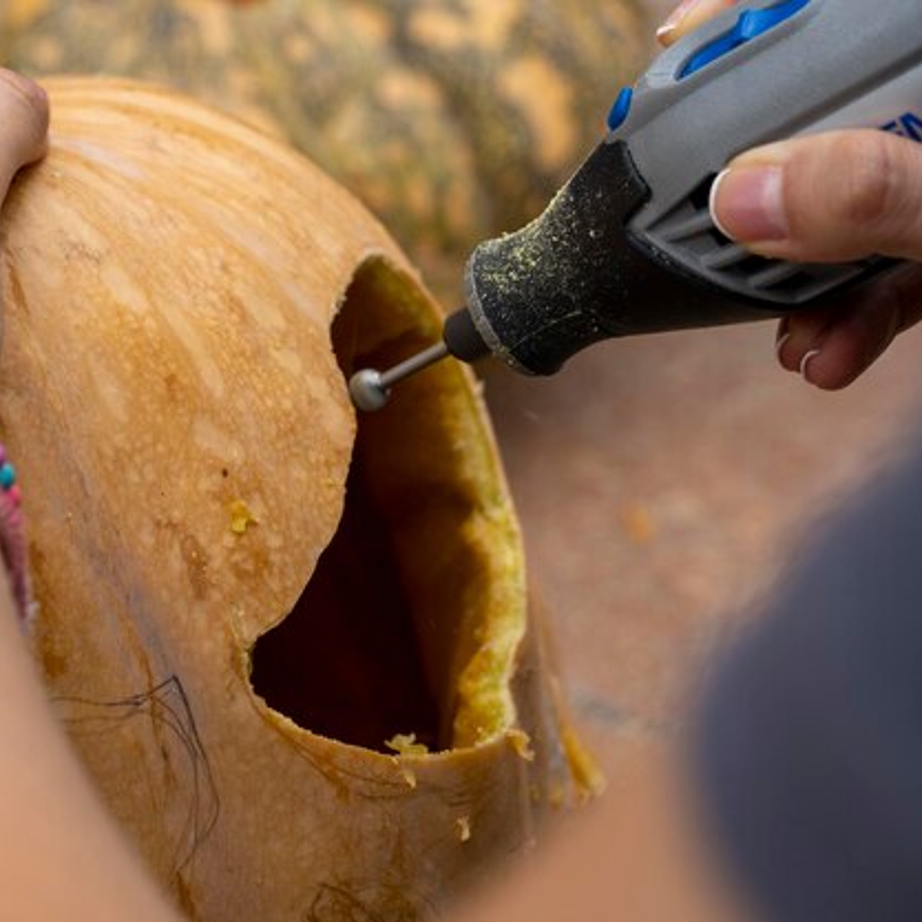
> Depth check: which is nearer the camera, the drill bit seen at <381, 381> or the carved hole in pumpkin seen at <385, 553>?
the drill bit
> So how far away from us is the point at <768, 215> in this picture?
~40.2cm
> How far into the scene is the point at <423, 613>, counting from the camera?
~55.1cm
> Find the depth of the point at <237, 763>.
~45.0cm
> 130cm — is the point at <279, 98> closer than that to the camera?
yes
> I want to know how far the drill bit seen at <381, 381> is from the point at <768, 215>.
~10.3cm
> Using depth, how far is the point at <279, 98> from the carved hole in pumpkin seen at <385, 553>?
~20.7cm
